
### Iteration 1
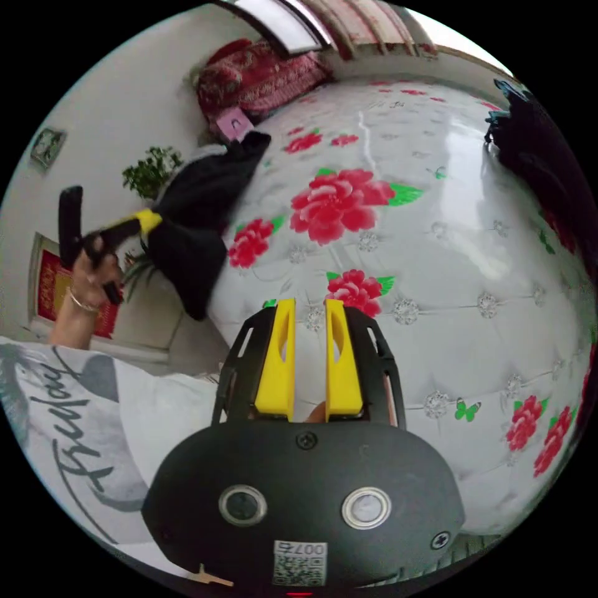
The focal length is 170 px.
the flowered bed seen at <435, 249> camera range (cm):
18.1
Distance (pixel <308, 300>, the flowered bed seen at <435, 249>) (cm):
19.1
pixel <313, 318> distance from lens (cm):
23.0
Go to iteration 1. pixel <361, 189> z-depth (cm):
25.8
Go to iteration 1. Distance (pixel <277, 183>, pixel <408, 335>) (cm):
42.8

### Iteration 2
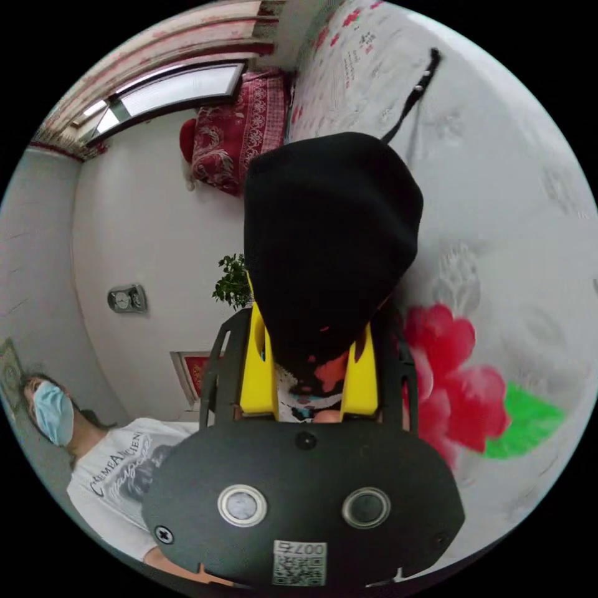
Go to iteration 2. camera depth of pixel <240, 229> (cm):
129.6
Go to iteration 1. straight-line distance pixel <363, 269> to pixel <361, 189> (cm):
16.6
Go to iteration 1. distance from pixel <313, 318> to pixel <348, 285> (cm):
6.5
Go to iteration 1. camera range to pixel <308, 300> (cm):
24.0
